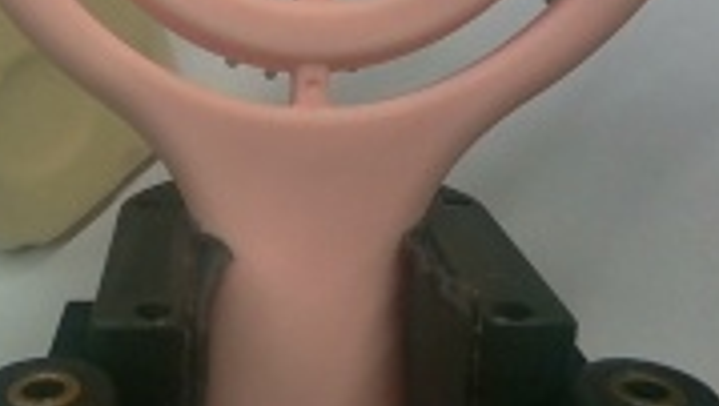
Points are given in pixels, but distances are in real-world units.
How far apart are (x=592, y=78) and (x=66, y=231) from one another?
16.8 cm

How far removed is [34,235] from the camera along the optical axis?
0.249 metres

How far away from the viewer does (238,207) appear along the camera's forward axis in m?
0.077

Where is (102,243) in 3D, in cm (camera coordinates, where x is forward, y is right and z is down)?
(26.0, -7.9, 1.2)

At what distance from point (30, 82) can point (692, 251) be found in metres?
0.178

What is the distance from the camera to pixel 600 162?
26.3 cm

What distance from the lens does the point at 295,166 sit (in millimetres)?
76

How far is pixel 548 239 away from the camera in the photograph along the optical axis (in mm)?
248

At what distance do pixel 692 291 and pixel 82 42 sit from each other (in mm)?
199

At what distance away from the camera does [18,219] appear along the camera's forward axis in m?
0.241

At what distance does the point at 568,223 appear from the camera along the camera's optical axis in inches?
9.87

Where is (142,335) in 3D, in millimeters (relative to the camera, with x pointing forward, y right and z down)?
(69, -18, 11)

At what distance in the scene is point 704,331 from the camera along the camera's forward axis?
0.228m

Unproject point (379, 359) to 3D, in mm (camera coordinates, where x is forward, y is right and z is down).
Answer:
(89, 2, 16)

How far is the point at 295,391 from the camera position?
3.33 inches

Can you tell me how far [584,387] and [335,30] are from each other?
3.5cm

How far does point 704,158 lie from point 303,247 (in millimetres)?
208
